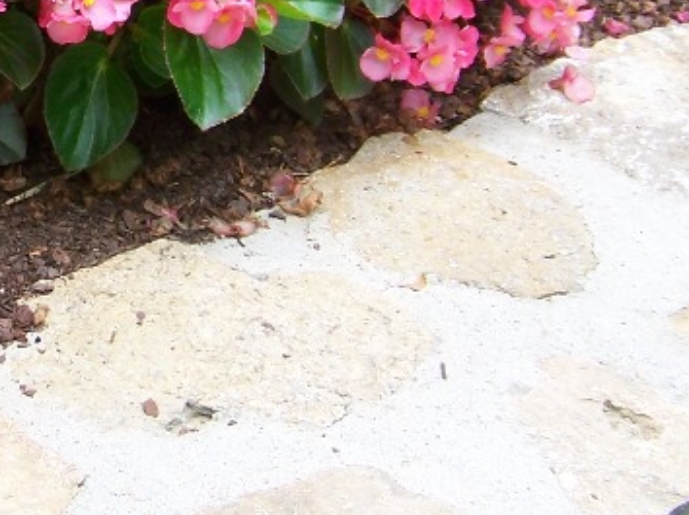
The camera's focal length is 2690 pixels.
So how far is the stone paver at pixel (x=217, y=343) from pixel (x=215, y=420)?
Approximately 0.3 ft.
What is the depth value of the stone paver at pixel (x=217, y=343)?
Approximately 5.7 ft.
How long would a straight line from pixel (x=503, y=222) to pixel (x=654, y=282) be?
Approximately 0.4 ft.
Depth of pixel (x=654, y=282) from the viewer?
Approximately 6.1 ft.
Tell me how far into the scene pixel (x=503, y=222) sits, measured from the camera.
Approximately 6.3 ft.
